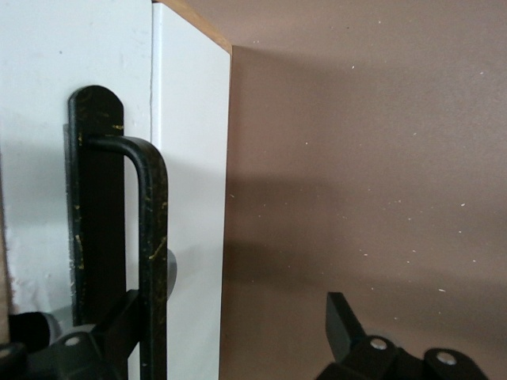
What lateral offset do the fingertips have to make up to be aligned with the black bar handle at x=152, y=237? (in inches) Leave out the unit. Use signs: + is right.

-1.2

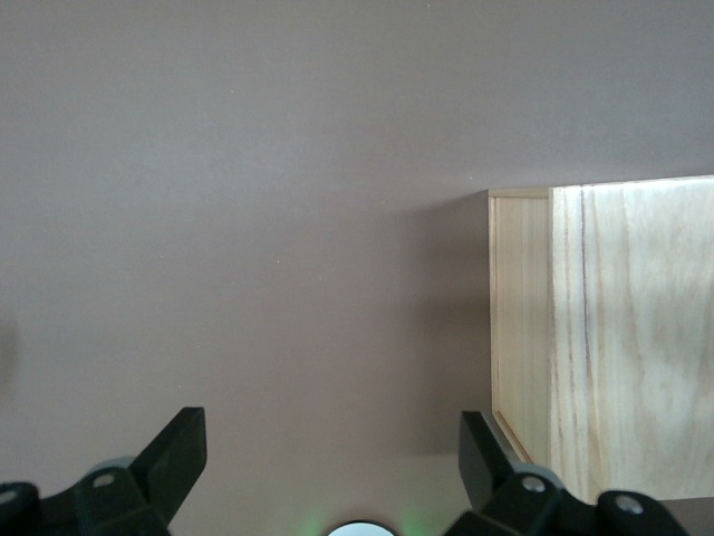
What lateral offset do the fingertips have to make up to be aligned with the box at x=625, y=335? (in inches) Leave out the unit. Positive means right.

10.9

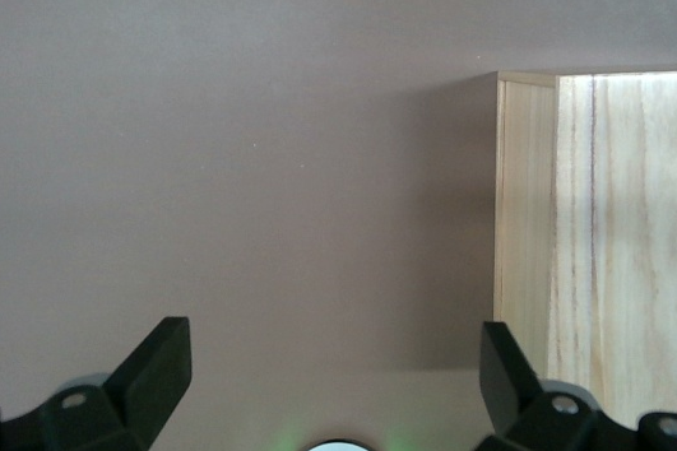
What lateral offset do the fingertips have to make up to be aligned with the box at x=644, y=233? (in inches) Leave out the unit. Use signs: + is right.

9.9

